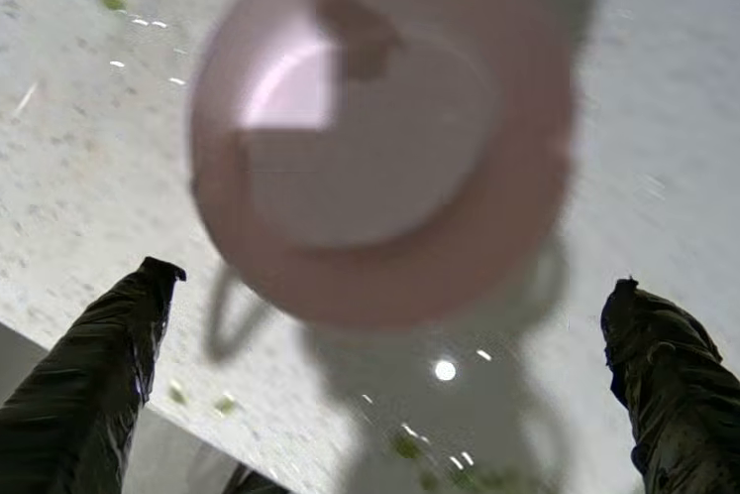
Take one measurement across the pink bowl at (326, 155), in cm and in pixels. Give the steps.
Real span ≈ 13.9 cm
Edge pixels: (192, 155), (568, 155)
Span in pixels = 568 - 192 = 376 px
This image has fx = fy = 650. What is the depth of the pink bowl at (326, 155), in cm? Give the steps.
Distance = focal length * real span / span in pixels = 650 * 13.9 / 376 = 24.0 cm
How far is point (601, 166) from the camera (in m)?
0.25
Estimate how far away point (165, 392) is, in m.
0.26
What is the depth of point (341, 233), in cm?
24.6
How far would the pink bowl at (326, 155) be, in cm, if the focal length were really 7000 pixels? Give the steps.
Distance = focal length * real span / span in pixels = 7000 * 13.9 / 376 = 258.8 cm
